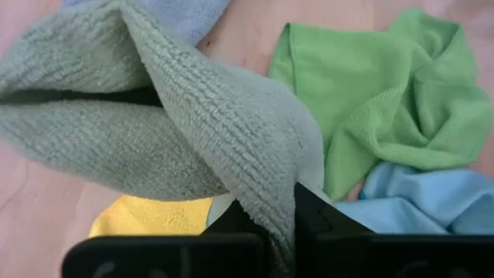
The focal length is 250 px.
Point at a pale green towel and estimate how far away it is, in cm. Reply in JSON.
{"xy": [285, 202], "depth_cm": 7.3}
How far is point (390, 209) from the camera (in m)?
0.226
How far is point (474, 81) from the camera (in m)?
0.256
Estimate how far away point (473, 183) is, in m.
0.199
